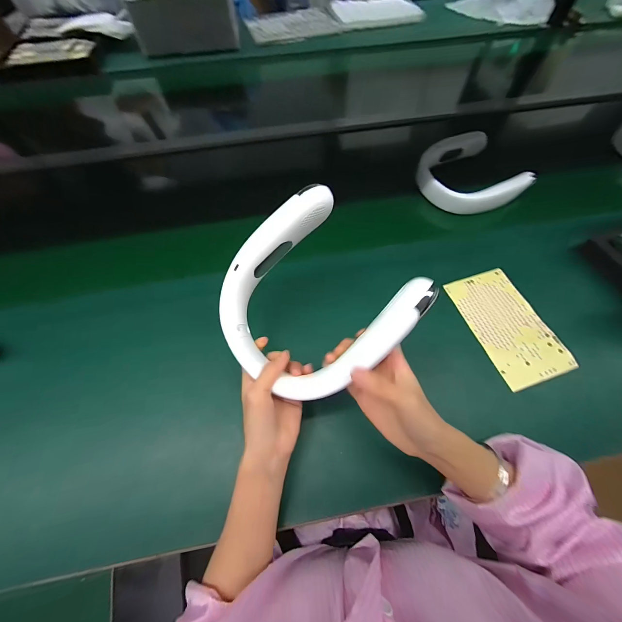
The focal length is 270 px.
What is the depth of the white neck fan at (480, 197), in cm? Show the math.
Edge pixels: (415, 175), (536, 175)
Real size ≈ 25.7 cm
Apparent size = 536 - 415 = 121 px
Depth = focal length · real size / apparent size = 270 · 25.7 / 121 = 57.3 cm
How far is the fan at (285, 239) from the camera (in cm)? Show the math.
Edge pixels: (334, 200), (220, 327)
Real size ≈ 18.4 cm
Apparent size = √((334 - 220)² + (327 - 200)²) = 171 px
Depth = focal length · real size / apparent size = 270 · 18.4 / 171 = 29.1 cm
